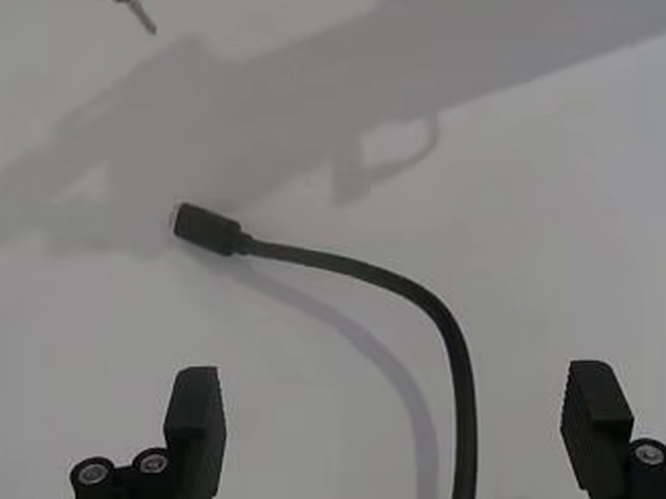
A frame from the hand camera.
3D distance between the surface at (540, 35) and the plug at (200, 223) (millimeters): 158
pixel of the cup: not in frame
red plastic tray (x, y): no red plastic tray in this image
